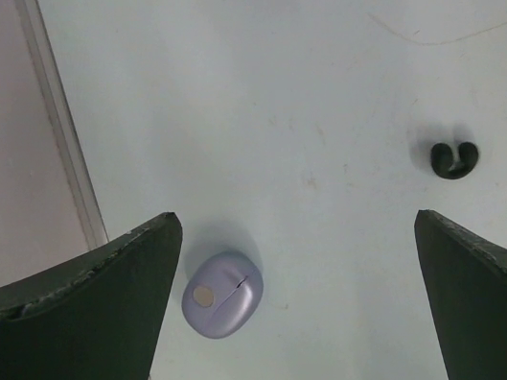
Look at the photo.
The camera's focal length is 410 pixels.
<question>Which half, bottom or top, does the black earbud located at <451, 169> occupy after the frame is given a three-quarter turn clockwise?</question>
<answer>top</answer>
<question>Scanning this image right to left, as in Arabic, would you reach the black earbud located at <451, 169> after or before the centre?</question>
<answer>before</answer>
